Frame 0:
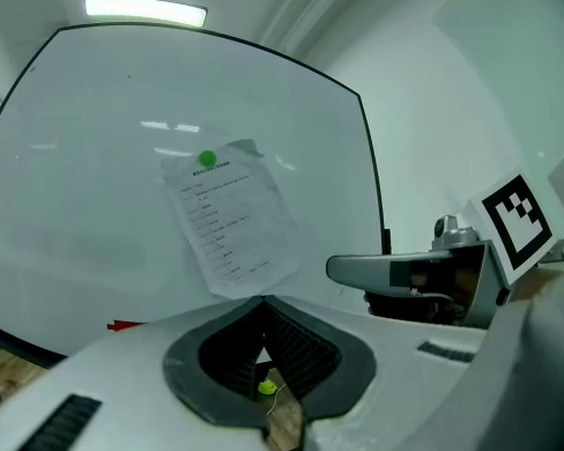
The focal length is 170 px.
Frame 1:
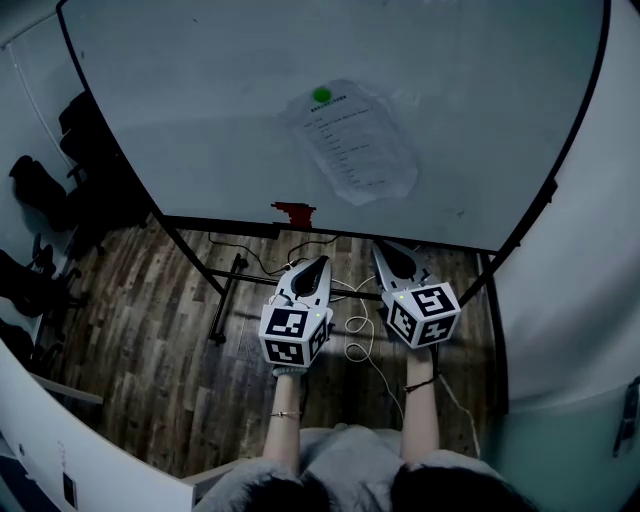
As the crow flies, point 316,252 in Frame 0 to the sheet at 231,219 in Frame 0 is 21.0 centimeters.
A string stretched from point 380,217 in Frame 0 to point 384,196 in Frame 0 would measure 55.1 centimeters.
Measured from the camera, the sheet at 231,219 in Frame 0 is 32.1 centimeters away.
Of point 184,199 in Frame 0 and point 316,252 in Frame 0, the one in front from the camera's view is point 184,199 in Frame 0.
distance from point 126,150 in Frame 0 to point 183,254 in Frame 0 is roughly 22.7 centimeters
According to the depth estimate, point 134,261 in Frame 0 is 23.3 centimeters from the camera.
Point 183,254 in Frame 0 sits 27.5 centimeters from the camera.
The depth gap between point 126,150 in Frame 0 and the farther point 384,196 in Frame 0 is 76.9 centimeters.
